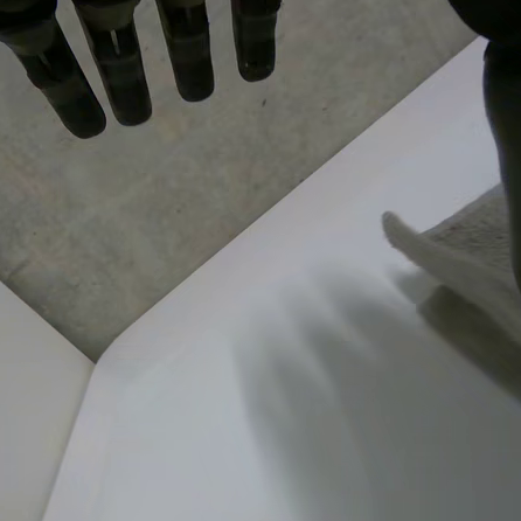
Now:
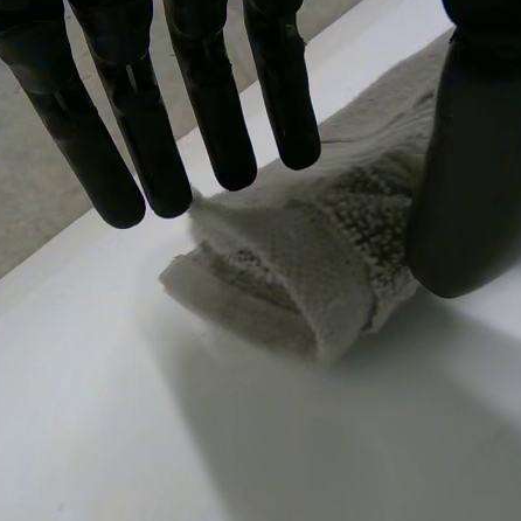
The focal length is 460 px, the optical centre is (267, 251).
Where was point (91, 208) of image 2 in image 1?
[275, 204]
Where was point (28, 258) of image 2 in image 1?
[215, 257]
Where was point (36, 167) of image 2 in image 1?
[223, 165]
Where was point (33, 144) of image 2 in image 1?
[221, 142]
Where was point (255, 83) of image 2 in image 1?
[449, 62]
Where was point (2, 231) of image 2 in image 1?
[191, 230]
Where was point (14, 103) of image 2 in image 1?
[205, 102]
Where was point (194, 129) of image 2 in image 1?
[380, 117]
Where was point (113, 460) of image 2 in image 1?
out of view
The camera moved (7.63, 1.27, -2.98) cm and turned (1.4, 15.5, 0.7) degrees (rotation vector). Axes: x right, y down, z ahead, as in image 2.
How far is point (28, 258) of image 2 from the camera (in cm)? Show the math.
Match in image 1: (215, 257)
Lens distortion: small
With the camera's turn undone = (215, 257) rotated by (-1.4, -15.5, -0.7) degrees = (82, 271)
Shift in x = 82 - 28 = 54 px
Pixels from centre = 82 - 267 = -185 px
Depth = (focal length * move right - pixels from centre * move ahead) / shift = (460 * 7.63 - (-185) * (-2.98)) / 54 = (3509.8 - 551.3) / 54 = 2958.5 / 54 = 54.8 cm
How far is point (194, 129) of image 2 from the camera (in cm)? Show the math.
Match in image 1: (380, 117)
Lens distortion: small
With the camera's turn undone = (380, 117) rotated by (-1.4, -15.5, -0.7) degrees = (252, 132)
Shift in x = 252 - 194 = 58 px
Pixels from centre = 252 - 267 = -15 px
Depth = (focal length * move right - pixels from centre * move ahead) / shift = (460 * 7.63 - (-15) * (-2.98)) / 58 = (3509.8 - 44.7) / 58 = 3465.1 / 58 = 59.7 cm
